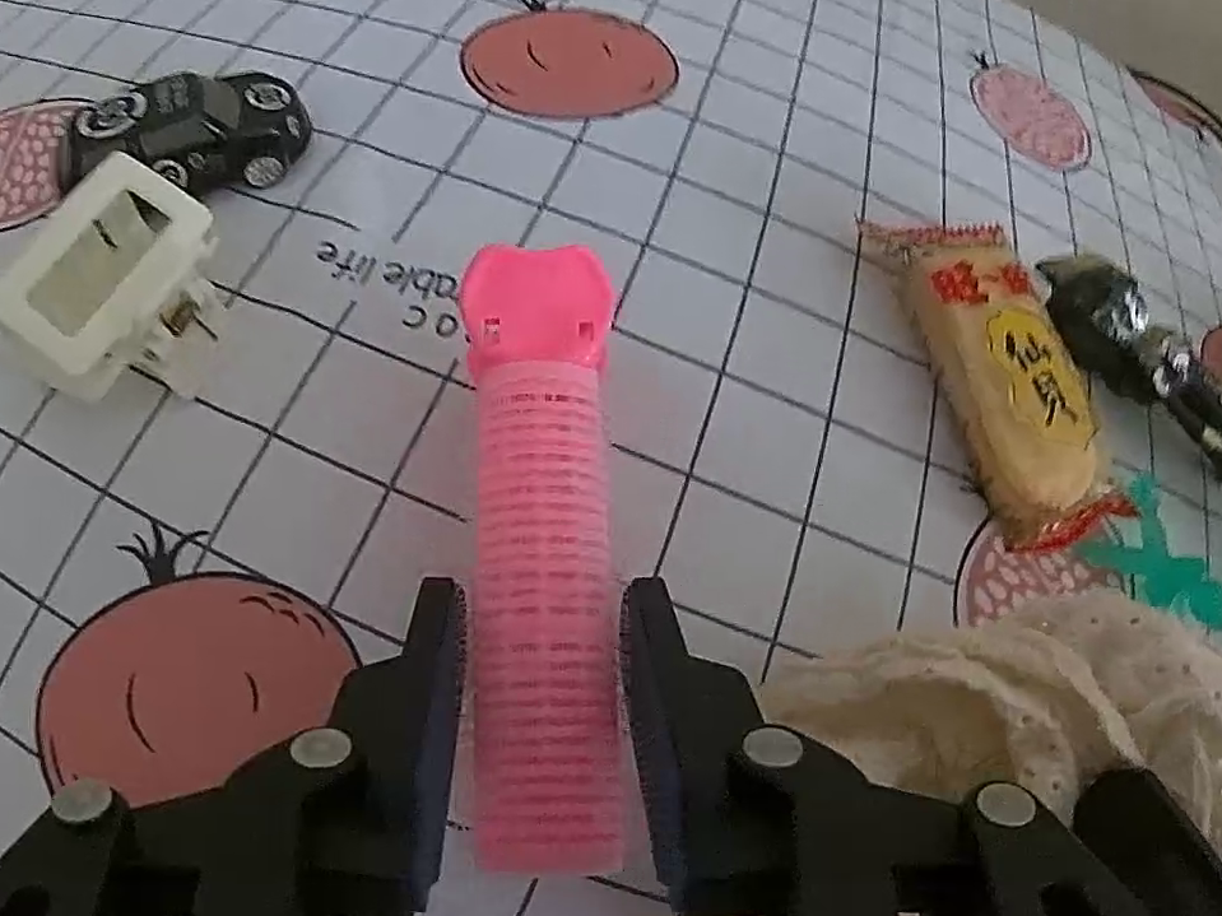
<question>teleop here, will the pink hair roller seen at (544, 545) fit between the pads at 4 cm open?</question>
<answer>yes</answer>
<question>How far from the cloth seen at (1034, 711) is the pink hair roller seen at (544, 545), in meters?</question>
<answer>0.086 m</answer>
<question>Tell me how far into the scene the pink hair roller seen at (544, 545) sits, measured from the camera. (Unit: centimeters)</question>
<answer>11.9 cm</answer>
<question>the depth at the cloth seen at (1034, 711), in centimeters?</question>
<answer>10.1 cm</answer>
